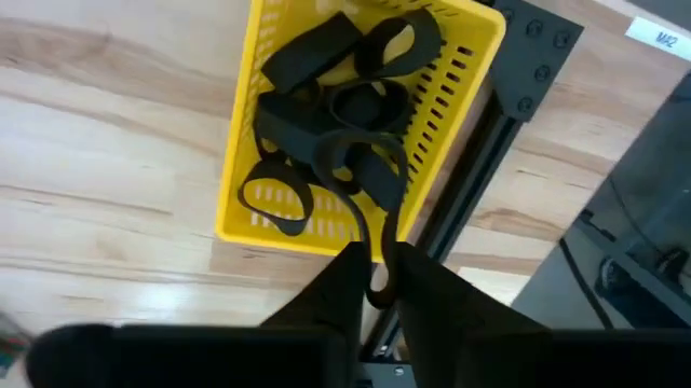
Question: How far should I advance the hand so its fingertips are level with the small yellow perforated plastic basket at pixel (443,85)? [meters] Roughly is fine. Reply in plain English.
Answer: 0.11 m more.

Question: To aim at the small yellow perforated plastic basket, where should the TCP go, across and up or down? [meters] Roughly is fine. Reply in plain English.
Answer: 0.04 m right and 0.04 m up, roughly.

